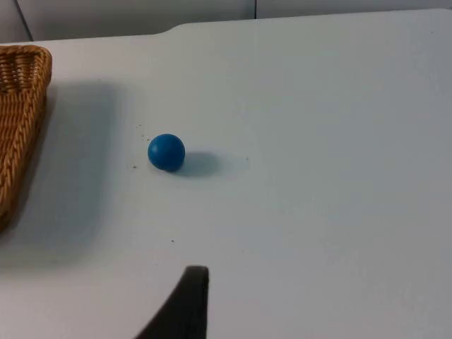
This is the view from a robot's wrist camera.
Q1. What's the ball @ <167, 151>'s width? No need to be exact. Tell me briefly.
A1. The width across the ball @ <167, 151> works out to 4 centimetres.

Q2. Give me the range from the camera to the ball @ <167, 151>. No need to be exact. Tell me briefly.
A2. From the viewpoint of this photo, the ball @ <167, 151> is 46 centimetres away.

